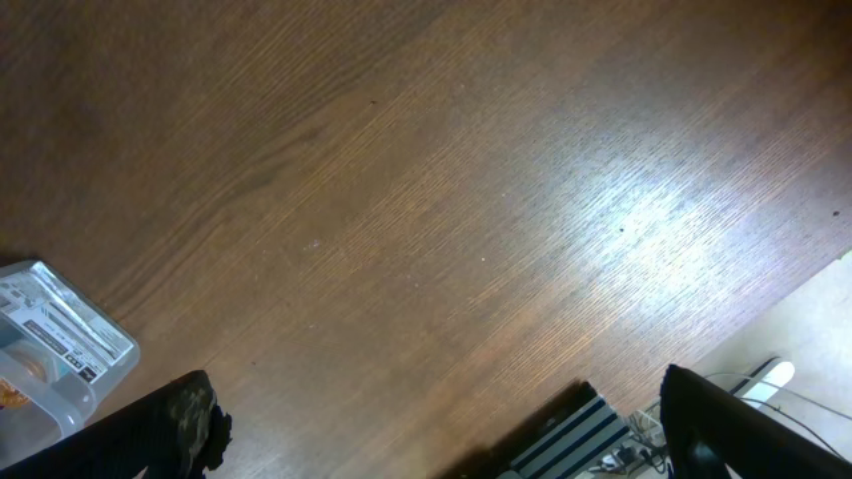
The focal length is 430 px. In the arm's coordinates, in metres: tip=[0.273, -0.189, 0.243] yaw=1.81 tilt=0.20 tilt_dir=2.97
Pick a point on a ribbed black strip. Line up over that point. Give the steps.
Ribbed black strip: at (542, 447)
Spot straight below the gripper: (398, 204)
Error right in the picture ≈ 0.129 m
Error up in the picture ≈ -0.225 m
Picture right, in the arm's axes = (cos(yaw), sin(yaw)) = (cos(1.81), sin(1.81)) = (-0.237, 0.972)
Picture up, in the arm's axes = (-sin(yaw), cos(yaw)) = (-0.972, -0.237)
Move = error right × picture right + error up × picture up = 0.129 × (-0.237, 0.972) + (-0.225) × (-0.972, -0.237) = (0.188, 0.179) m
Goal = tip + move = (0.273, -0.189) + (0.188, 0.179) = (0.461, -0.010) m
Length of the move = √(0.188² + 0.179²) = 0.260 m
Lined up before the move (within 0.02 m)? 0.260 ≥ 0.02, so no
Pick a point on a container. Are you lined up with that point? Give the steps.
Container: at (69, 354)
Spot straight below the gripper: (398, 204)
Error right in the picture ≈ -0.224 m
Error up in the picture ≈ -0.090 m
Picture right, in the arm's axes = (cos(yaw), sin(yaw)) = (cos(1.81), sin(1.81)) = (-0.237, 0.972)
Picture up, in the arm's axes = (-sin(yaw), cos(yaw)) = (-0.972, -0.237)
Move = error right × picture right + error up × picture up = -0.224 × (-0.237, 0.972) + (-0.090) × (-0.972, -0.237) = (0.141, -0.196) m
Goal = tip + move = (0.273, -0.189) + (0.141, -0.196) = (0.414, -0.385) m
Length of the move = √(0.141² + (-0.196)²) = 0.241 m
Lined up (within 0.02 m)? 0.241 ≥ 0.02, so no
